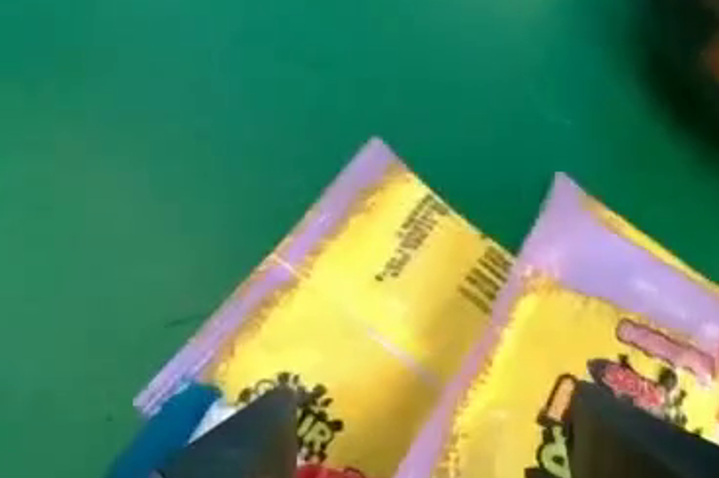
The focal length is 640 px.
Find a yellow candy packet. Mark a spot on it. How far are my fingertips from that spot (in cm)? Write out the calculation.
Where the fingertips would meet: pixel (440, 413), depth ≈ 10.9 cm
Yellow candy packet: pixel (352, 320), depth ≈ 14.4 cm
Forward = object depth - fingertip depth = 14.4 - 10.9 = 3.5 cm
Right of the fingertips ≈ -1.7 cm
Down from the fingertips ≈ -1.5 cm
Total distance = √(forward² + right² + down²) = √(3.5² + (-1.7)² + (-1.5)²) = 4.2 cm
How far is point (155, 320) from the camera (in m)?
0.15
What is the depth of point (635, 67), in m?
0.17
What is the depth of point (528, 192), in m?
0.16
